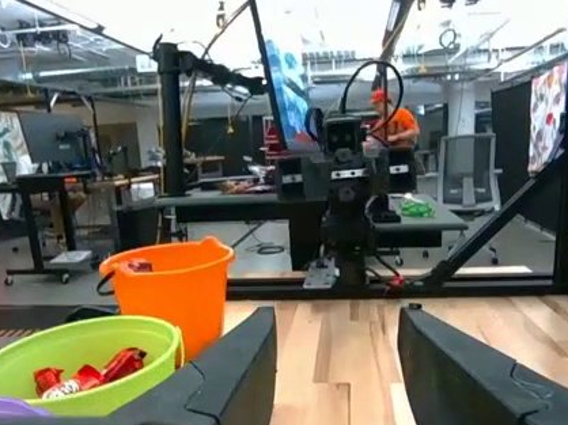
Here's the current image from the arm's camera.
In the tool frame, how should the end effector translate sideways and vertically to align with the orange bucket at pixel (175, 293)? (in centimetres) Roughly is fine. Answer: Left 15 centimetres, down 16 centimetres
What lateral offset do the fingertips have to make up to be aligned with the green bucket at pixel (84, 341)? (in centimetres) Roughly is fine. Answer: Left 21 centimetres
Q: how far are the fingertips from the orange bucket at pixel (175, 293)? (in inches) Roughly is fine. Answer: 17 inches
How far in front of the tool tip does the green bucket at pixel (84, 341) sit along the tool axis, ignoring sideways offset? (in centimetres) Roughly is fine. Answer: 25 centimetres
